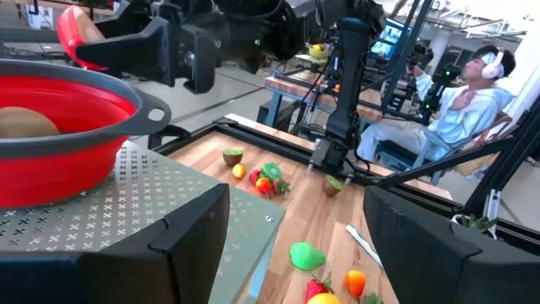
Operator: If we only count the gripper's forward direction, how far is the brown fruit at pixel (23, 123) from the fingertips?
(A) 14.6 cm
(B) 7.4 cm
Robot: (A) 14.6 cm
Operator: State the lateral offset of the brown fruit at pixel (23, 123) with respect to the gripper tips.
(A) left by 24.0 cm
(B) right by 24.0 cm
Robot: (A) left by 24.0 cm
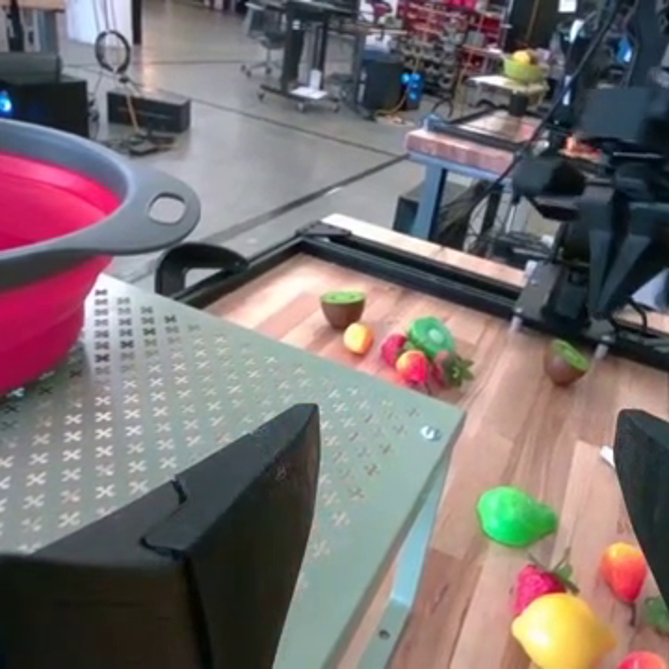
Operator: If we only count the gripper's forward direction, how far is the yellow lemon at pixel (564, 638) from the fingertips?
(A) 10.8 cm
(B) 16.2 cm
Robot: (B) 16.2 cm
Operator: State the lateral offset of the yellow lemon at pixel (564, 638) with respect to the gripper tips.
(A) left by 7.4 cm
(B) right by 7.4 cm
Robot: (B) right by 7.4 cm
